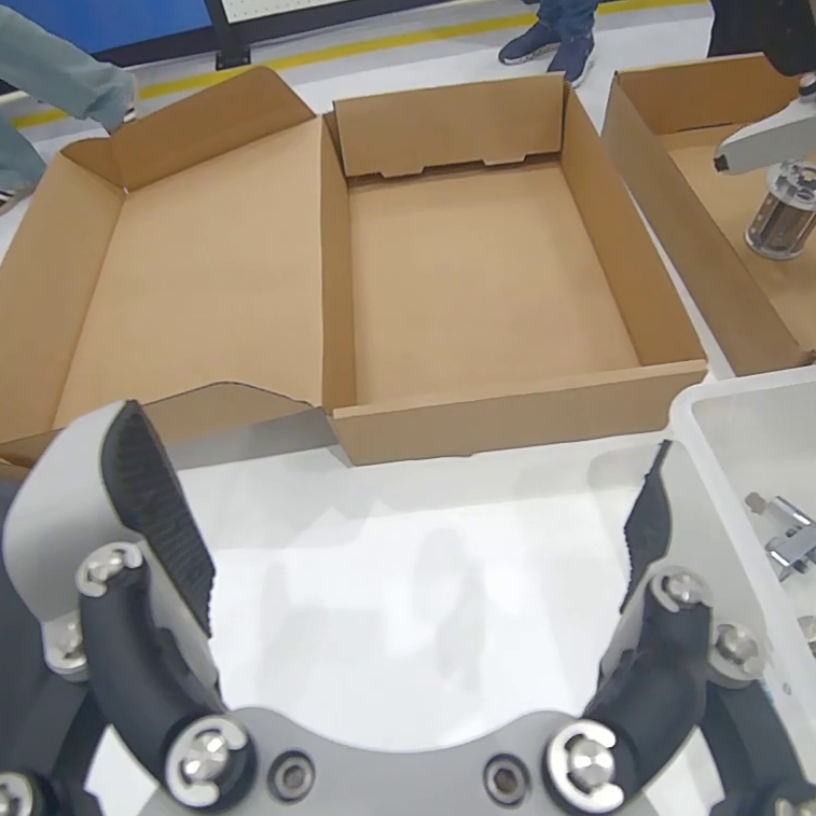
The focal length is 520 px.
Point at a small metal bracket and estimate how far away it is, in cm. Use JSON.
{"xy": [801, 545], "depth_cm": 27.0}
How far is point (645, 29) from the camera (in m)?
1.57
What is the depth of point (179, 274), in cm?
39.7
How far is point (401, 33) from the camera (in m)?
1.70
